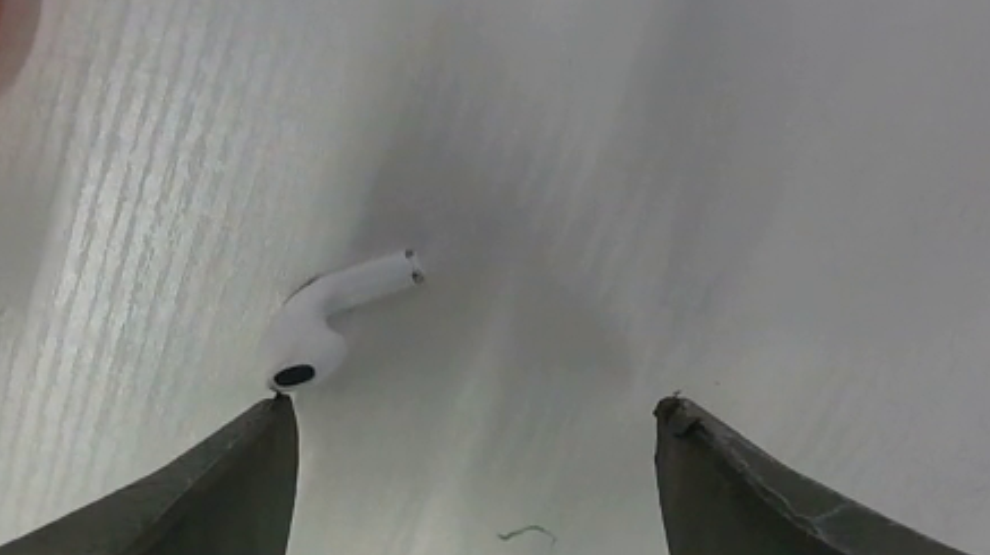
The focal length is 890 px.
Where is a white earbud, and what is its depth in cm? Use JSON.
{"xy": [302, 352], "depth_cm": 15.4}
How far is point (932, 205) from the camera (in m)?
0.154
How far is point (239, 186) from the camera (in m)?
0.146
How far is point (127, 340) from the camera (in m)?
0.152
